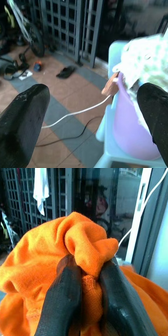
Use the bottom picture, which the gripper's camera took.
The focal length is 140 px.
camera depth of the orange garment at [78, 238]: 3.0 in
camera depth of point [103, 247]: 3.0 in
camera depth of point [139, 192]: 36.5 in
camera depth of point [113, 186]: 41.8 in
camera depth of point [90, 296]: 2.5 in
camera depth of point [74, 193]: 47.7 in
